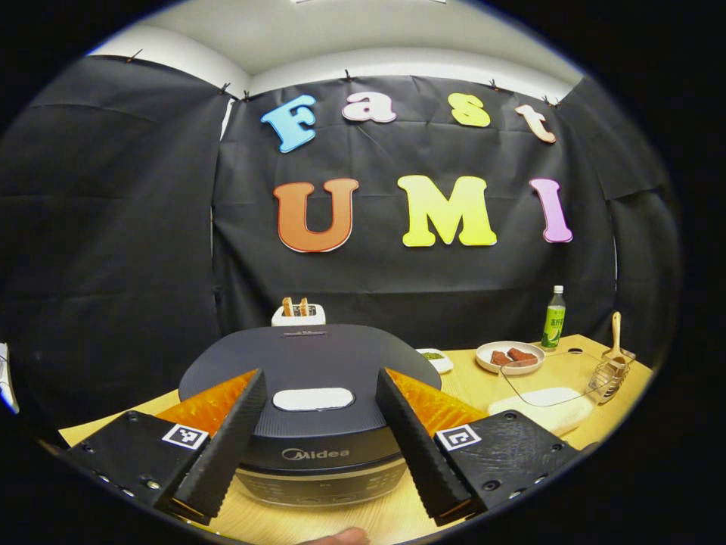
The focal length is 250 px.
### At which pixel can you see the pale lid button, and how far away, in m?
(313, 400), 0.135 m

### Depth of pixel (243, 305) from the viewer? (in m) Digits only.
0.877

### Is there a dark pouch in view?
No.

